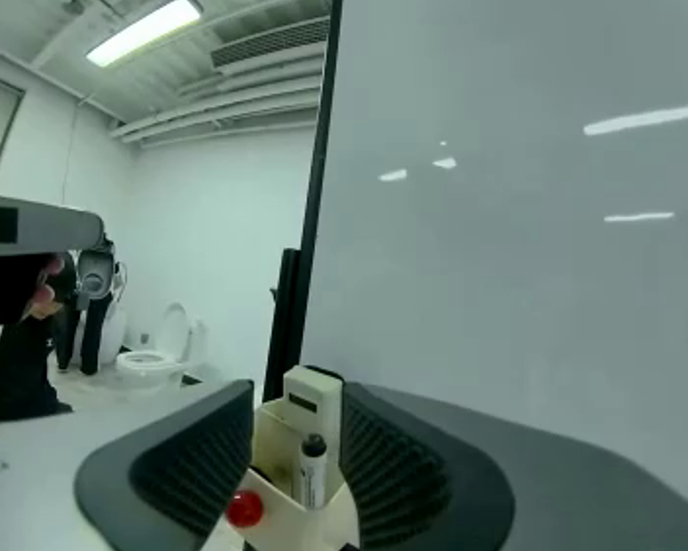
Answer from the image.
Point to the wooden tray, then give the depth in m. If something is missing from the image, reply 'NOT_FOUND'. NOT_FOUND
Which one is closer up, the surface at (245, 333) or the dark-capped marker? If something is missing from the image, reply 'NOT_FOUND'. dark-capped marker
